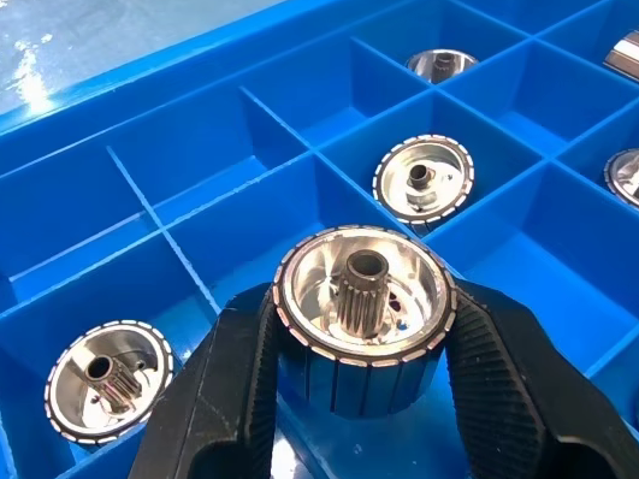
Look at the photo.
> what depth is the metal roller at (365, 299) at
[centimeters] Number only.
8.5
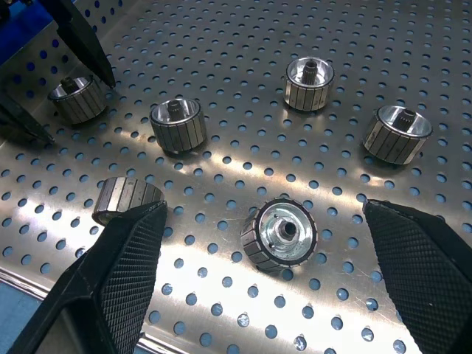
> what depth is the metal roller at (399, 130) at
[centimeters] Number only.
18.6
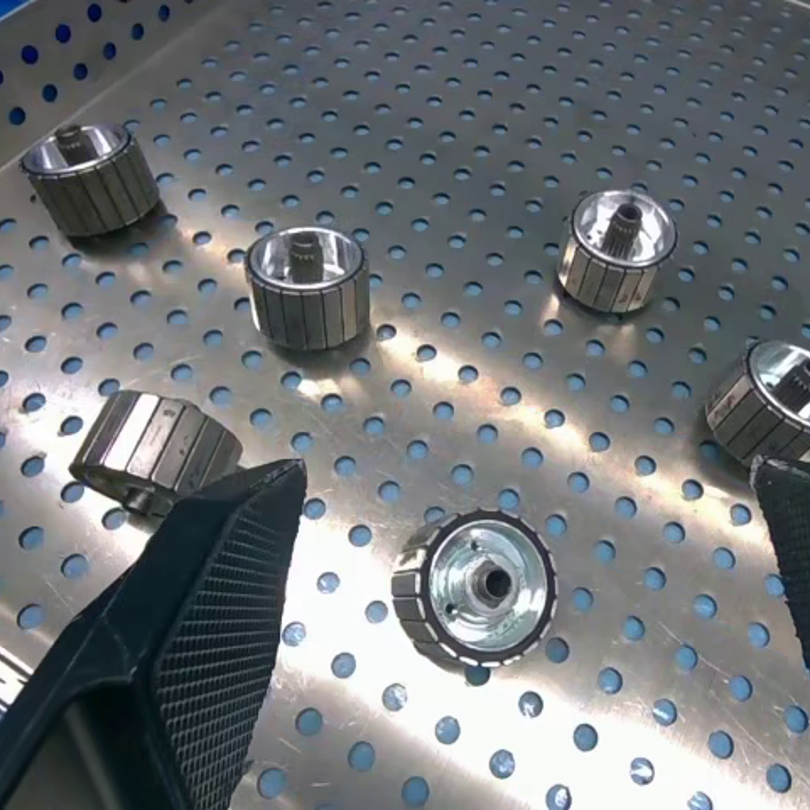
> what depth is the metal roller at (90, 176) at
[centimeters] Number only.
21.7
